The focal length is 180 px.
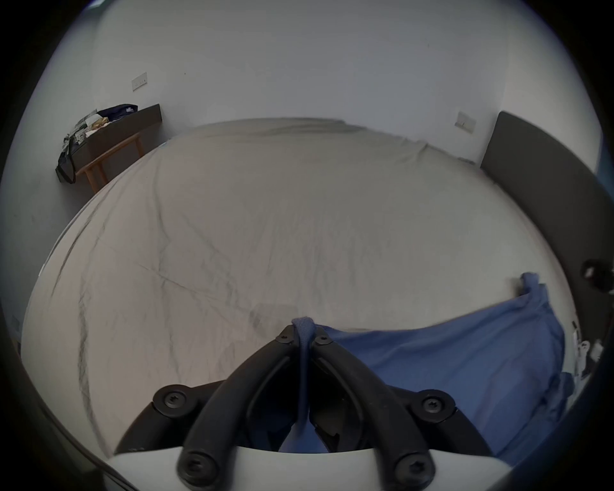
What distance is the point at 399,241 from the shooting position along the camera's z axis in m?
0.259

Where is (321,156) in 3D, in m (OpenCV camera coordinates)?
(0.038, -0.251, 0.464)

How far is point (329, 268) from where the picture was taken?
218mm

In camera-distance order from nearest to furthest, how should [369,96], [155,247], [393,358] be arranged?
1. [393,358]
2. [155,247]
3. [369,96]

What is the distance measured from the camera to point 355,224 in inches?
10.87

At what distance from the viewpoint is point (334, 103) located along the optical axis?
2.560 feet

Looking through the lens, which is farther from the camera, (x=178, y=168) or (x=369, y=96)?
(x=369, y=96)

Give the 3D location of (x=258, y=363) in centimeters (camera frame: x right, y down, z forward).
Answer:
(-2.0, 4.9, 6.4)

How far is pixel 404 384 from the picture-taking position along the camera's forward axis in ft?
0.428

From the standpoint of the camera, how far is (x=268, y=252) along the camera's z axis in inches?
9.04

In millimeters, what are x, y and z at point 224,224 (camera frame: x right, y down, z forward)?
(-126, -34, 258)

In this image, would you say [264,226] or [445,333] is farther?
[264,226]

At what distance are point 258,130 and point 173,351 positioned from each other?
791mm

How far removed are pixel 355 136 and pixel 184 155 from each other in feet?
2.199

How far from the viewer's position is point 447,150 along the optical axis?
0.848 metres

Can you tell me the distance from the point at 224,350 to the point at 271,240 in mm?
150

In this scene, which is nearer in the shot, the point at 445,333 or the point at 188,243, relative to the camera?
the point at 445,333

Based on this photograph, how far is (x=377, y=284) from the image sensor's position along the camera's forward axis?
0.207 m

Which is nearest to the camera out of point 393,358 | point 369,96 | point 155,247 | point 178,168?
point 393,358

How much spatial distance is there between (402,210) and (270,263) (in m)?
0.265

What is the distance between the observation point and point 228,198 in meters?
0.303

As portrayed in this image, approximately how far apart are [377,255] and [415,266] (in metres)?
0.059

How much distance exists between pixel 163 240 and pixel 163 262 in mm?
48
